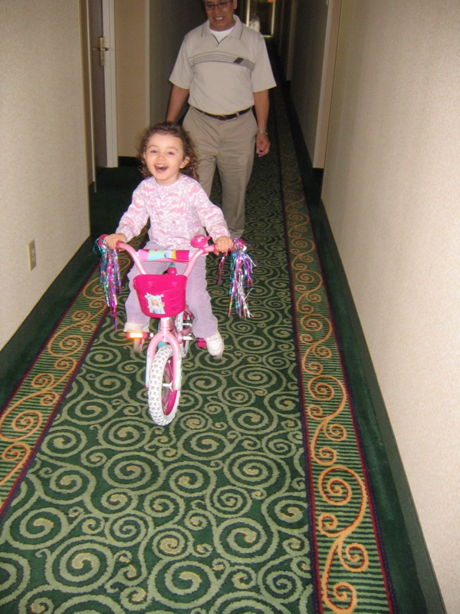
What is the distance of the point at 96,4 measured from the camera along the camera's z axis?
5590 millimetres

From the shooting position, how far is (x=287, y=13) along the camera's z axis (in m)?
12.2

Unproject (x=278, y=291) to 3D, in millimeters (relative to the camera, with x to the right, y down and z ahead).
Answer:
(332, -107, 3994)

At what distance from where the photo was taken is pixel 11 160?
291cm

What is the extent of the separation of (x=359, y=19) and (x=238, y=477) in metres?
3.26

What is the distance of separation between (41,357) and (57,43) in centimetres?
187

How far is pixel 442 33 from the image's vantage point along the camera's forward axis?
215 centimetres

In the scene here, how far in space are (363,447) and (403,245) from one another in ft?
2.99

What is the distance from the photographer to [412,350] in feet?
7.47

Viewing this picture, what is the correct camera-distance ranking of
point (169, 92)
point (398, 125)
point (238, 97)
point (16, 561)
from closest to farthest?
point (16, 561) → point (398, 125) → point (238, 97) → point (169, 92)

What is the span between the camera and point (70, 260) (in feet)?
13.1

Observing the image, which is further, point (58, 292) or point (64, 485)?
point (58, 292)

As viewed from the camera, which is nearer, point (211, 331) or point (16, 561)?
point (16, 561)

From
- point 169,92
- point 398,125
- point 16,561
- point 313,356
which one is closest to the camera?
point 16,561

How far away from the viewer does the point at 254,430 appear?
271 centimetres

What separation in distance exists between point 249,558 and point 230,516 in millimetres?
200

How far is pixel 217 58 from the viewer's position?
12.3ft

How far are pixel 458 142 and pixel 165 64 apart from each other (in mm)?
5877

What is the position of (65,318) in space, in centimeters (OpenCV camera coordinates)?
(-100, 7, 356)

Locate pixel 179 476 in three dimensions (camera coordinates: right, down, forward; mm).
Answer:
(-208, 700, 2428)

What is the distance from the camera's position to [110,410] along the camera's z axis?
2.80m

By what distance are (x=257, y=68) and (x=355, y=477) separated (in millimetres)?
2684

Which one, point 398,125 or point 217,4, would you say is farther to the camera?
point 217,4
